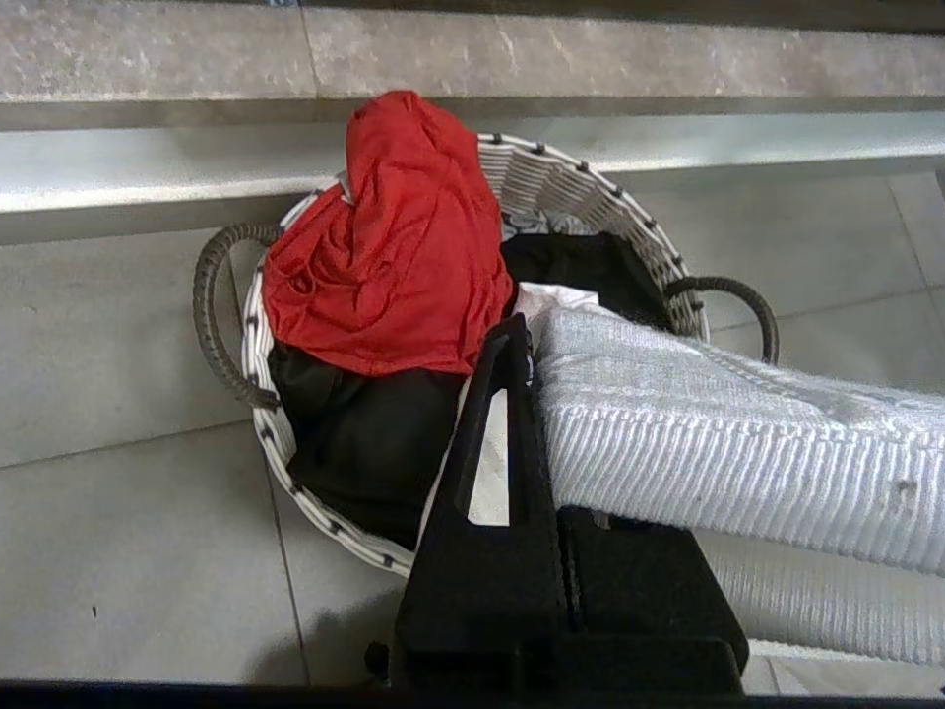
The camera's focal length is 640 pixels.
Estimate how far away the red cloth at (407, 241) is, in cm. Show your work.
Physical span ≈ 21.2 cm
Edges: (340, 367), (467, 130)
Apparent span = sqrt((467 - 340)^2 + (367 - 130)^2) = 269 px
Depth = focal length * physical span / apparent span = 640 * 21.2 / 269 = 50.4 cm
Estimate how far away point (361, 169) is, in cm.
47.0
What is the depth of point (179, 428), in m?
0.693
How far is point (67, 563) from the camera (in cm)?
62.7
